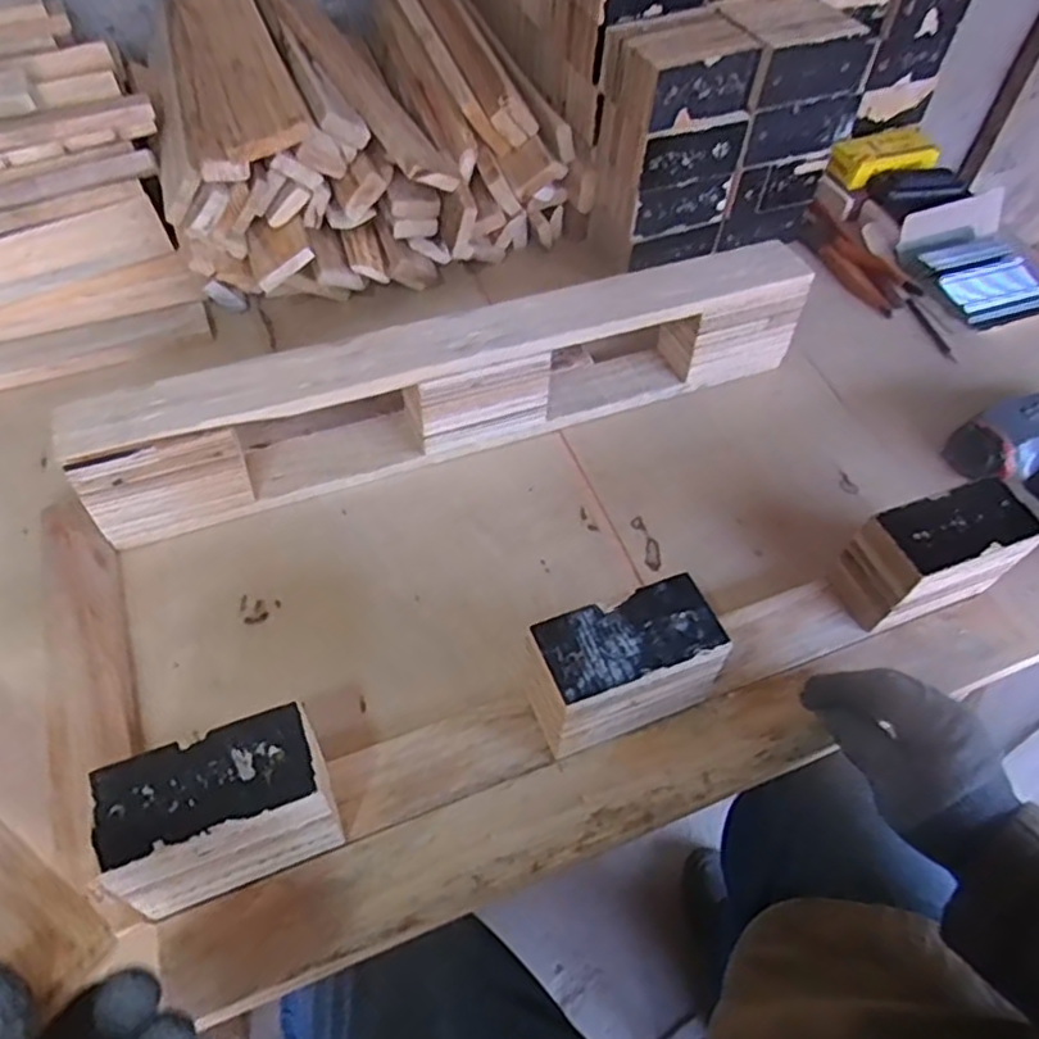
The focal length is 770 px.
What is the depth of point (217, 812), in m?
0.429
